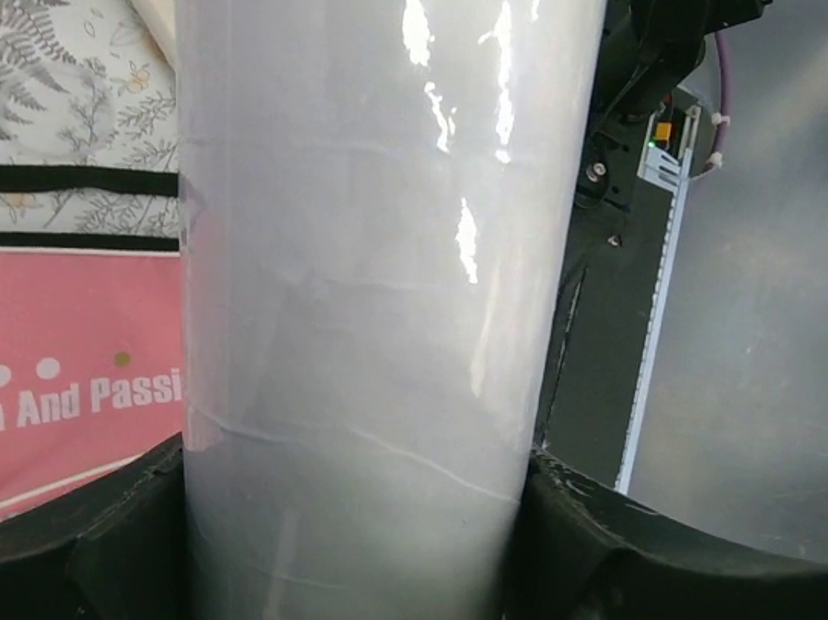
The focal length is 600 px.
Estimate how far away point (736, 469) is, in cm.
41.8
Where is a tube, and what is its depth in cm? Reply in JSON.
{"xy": [383, 138], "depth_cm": 7.1}
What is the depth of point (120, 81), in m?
0.380
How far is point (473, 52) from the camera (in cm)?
7.1
